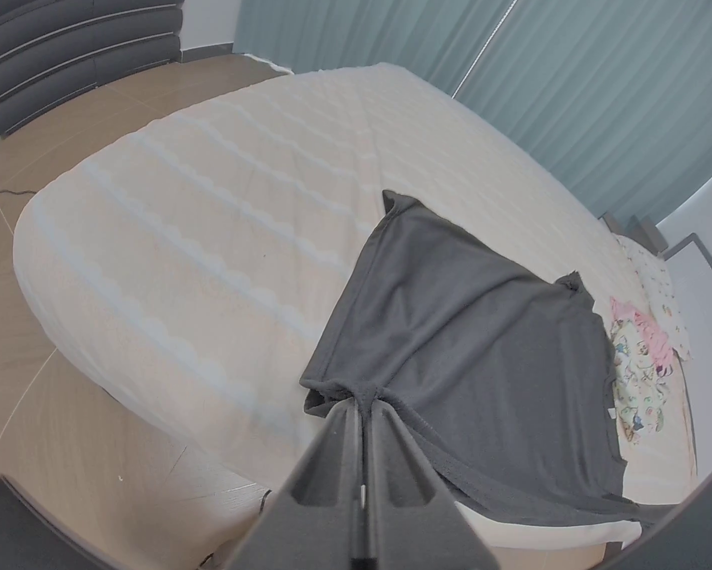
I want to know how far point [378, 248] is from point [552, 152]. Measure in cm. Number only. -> 168
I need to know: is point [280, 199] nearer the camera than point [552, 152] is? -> Yes.
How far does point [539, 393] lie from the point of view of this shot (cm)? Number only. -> 29
